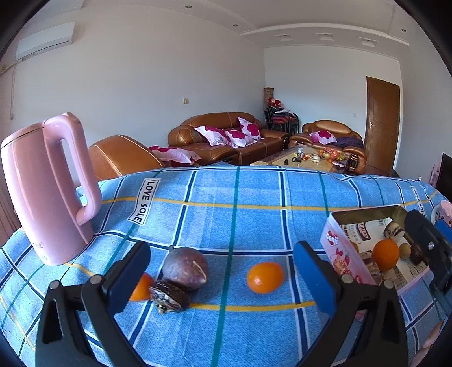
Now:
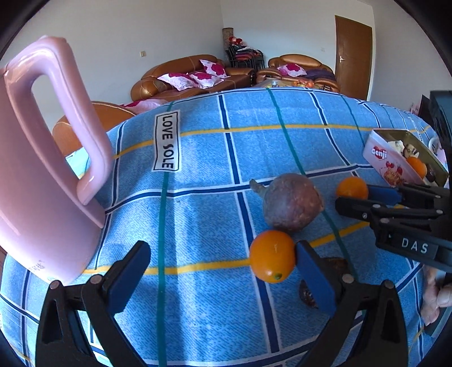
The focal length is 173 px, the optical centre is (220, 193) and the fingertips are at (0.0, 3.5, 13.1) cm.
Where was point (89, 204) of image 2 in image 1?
[82, 226]
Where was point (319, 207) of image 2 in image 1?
[200, 278]
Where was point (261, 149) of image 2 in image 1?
[205, 223]
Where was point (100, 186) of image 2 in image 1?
[90, 218]
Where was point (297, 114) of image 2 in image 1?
[254, 195]
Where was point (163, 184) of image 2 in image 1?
[129, 231]
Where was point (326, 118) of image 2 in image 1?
[287, 199]
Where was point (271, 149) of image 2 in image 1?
[213, 225]
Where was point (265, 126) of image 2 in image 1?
[218, 204]
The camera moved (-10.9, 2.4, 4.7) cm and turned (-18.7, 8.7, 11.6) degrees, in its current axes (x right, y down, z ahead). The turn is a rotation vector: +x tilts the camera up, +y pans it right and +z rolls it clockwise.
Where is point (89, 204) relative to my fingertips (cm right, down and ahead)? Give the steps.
In image 1: (82, 226)
Lens distortion: too large to triangulate
Depth by eye ≈ 14.5 cm
Right of the camera ≈ -14.0 cm
Down from the camera ≈ 1.2 cm
Offset = (right, down, depth) − fingertips = (-14.0, 1.2, 14.5) − (0.0, 3.5, 13.1) = (-14.0, -2.3, 1.4) cm
Would closing now pinch that exact spot? no
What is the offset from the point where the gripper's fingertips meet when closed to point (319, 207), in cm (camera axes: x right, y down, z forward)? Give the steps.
In image 1: (200, 278)
Lens distortion: too large to triangulate
Depth by eye ≈ 11.5 cm
Right of the camera ≈ 7.5 cm
Down from the camera ≈ 1.0 cm
Offset = (right, down, depth) − fingertips = (7.5, 1.0, 11.5) − (0.0, 3.5, 13.1) = (7.5, -2.5, -1.6) cm
Would closing now pinch that exact spot? no
